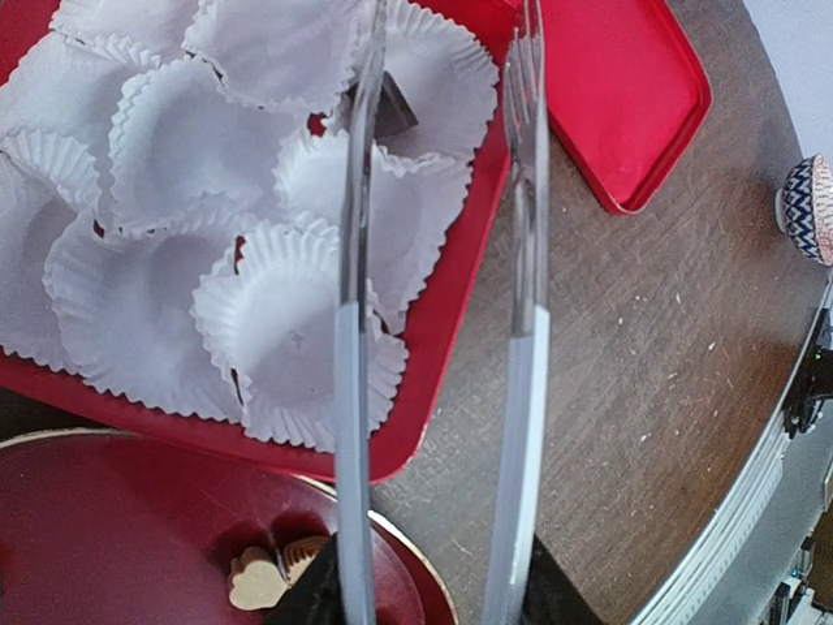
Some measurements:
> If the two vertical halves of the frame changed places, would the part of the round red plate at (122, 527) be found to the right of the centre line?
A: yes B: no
A
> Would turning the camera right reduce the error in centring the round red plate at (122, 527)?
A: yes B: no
B
